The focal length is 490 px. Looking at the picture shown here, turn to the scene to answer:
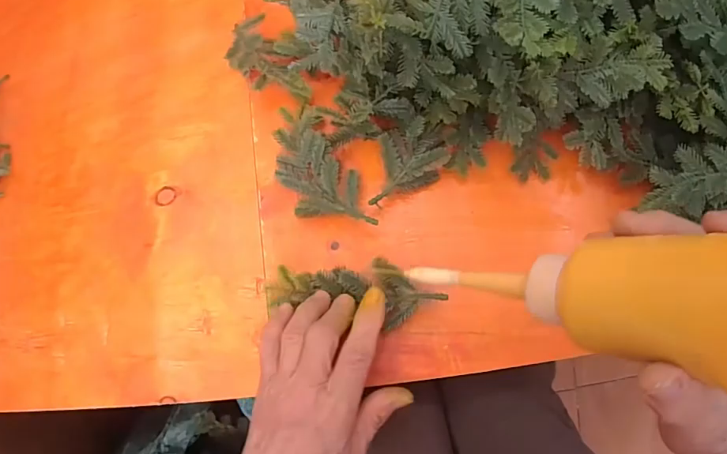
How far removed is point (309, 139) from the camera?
355 millimetres

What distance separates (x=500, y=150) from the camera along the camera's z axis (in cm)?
36.3

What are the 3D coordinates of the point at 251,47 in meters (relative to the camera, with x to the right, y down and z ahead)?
(-0.089, -0.155, 0.389)

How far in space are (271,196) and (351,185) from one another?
0.209 ft

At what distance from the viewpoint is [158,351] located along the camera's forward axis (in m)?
0.34

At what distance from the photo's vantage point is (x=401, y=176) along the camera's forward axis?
349mm

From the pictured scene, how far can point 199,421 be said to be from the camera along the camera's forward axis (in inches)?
22.98

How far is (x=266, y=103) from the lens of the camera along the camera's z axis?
1.293 ft

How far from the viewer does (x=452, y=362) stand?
32.1 cm

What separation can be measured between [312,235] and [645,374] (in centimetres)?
26.0

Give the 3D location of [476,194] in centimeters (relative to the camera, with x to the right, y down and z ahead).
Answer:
(8.4, -2.5, 35.7)

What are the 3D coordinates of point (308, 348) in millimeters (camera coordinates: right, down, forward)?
(-33, 74, 288)

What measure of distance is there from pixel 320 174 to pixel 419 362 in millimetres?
151

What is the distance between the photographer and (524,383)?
1.136 feet

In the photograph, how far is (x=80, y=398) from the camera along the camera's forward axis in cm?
32.9

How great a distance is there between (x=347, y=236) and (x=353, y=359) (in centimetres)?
10.1
